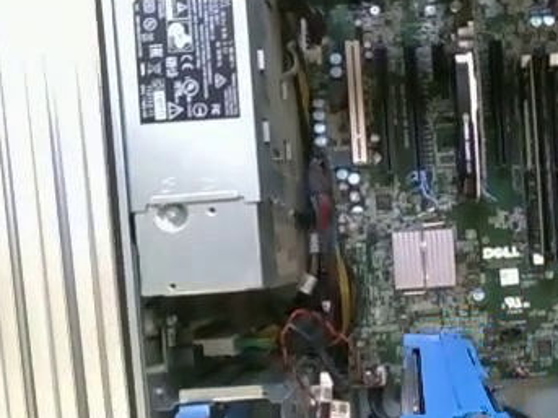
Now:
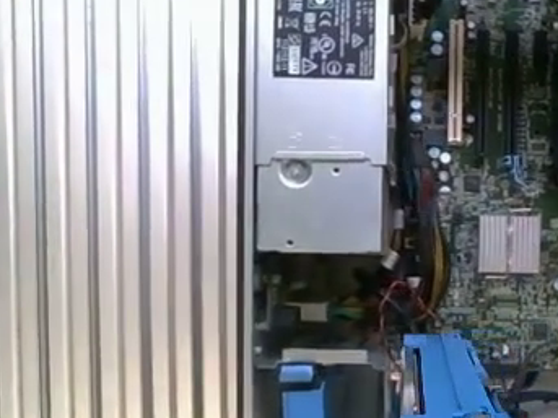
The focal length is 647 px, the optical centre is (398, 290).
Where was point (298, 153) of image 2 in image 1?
[172, 197]
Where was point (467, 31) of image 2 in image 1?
[364, 51]
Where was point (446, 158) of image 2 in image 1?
[355, 179]
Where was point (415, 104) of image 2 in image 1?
[319, 128]
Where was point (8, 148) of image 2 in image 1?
out of view
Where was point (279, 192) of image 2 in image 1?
[156, 237]
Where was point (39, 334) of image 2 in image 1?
out of view
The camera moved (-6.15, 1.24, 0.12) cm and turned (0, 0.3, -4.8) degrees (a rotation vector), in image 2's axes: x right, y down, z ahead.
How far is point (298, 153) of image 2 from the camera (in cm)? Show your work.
In image 1: (172, 197)
Lens distortion: small
With the camera's turn undone = (172, 197) rotated by (0, -0.3, 4.8) degrees = (177, 178)
Disparity in x = 177 - 298 = -121 px
Pixels from centre = 177 - 398 = -221 px
Depth = (focal length * move right - pixels from centre * move ahead) / disparity = (647 * (-6.15) - (-221) * 0.12) / (-121) = (-3979.05 - (-26.52)) / (-121) = -3952.53 / (-121) = 32.7 cm
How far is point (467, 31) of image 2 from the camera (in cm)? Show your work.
In image 1: (364, 51)
Lens distortion: small
With the camera's turn undone = (364, 51) rotated by (0, -0.3, 4.8) degrees = (381, 49)
Disparity in x = 381 - 467 = -86 px
Pixels from centre = 381 - 398 = -17 px
Depth = (focal length * move right - pixels from centre * move ahead) / disparity = (647 * (-6.15) - (-17) * 0.12) / (-86) = (-3979.05 - (-2.04)) / (-86) = -3977.01 / (-86) = 46.2 cm
